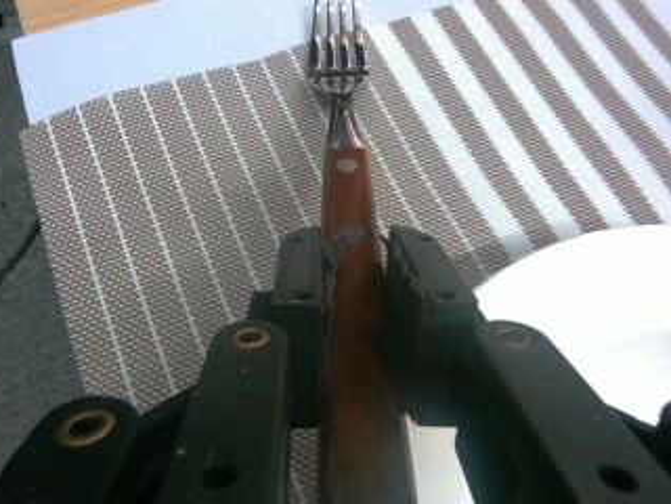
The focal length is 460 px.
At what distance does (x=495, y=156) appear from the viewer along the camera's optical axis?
0.185 meters

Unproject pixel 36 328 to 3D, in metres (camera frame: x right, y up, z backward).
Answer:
(-0.493, -0.126, -0.718)

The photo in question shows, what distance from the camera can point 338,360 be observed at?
8.9 cm

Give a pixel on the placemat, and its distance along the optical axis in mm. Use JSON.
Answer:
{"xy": [183, 177], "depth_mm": 166}

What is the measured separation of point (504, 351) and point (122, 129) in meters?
0.159

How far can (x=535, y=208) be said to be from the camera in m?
0.179

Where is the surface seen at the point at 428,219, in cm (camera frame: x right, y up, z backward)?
(3.5, 1.2, -17.2)

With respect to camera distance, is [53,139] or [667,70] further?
[667,70]

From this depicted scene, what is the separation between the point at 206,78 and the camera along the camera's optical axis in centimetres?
18.2

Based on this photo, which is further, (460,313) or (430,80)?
(430,80)

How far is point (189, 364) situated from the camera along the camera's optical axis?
14.7 cm

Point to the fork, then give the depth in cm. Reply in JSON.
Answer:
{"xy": [344, 173], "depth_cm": 15.1}

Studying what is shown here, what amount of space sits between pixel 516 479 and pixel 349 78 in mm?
164

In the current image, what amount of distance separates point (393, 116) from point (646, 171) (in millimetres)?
106

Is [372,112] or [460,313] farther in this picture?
[372,112]

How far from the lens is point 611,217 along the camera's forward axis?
182mm

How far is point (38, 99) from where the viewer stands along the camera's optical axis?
17.1 cm

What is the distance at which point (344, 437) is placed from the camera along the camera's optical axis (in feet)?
0.252

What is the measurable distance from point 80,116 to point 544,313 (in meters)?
0.177
